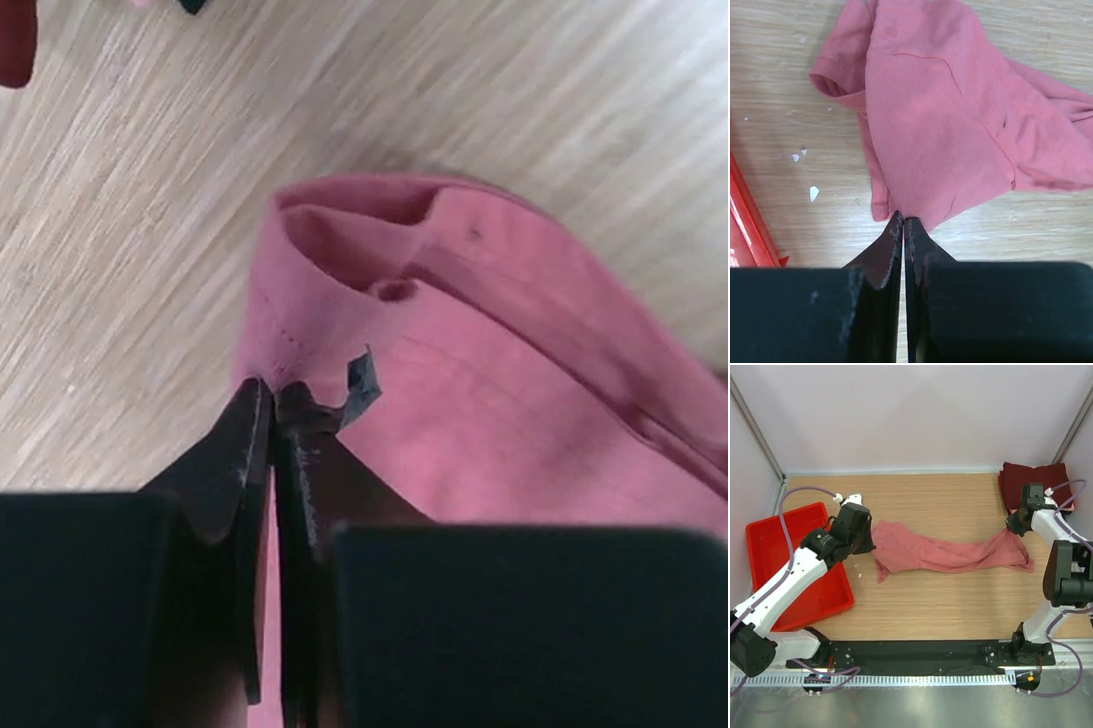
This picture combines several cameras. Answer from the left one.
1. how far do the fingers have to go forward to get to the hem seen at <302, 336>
Roughly 0.9in.
